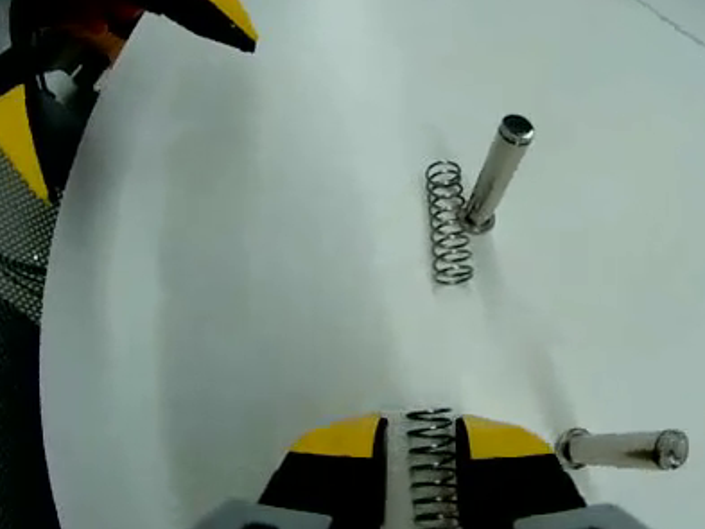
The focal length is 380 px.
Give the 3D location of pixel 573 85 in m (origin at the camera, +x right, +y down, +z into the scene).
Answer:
(0.140, -0.118, 0.195)

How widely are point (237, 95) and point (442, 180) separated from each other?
125mm

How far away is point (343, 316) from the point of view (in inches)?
5.57

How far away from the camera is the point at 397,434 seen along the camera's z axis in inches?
4.84

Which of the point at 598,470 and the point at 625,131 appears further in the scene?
the point at 625,131

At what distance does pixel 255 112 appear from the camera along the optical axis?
0.612 ft

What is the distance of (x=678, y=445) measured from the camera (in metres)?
0.061

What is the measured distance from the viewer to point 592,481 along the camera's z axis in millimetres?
108

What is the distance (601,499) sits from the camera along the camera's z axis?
0.104 m

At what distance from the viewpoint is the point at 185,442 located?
12.3cm

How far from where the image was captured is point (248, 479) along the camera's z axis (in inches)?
4.63

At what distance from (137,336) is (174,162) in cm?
8.8

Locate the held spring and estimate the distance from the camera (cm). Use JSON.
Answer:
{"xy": [433, 476], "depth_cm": 11.6}

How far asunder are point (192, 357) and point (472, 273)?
0.116 metres

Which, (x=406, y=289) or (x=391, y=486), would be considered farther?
(x=406, y=289)

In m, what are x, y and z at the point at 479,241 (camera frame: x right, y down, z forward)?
(0.053, -0.010, 0.152)

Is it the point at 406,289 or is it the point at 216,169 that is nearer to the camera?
the point at 406,289

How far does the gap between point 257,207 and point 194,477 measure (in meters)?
0.115
